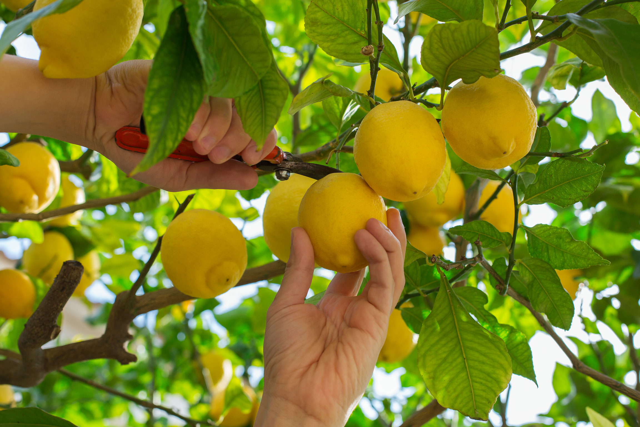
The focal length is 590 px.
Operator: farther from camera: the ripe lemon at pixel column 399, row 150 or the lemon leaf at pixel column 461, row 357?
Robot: Farther: the lemon leaf
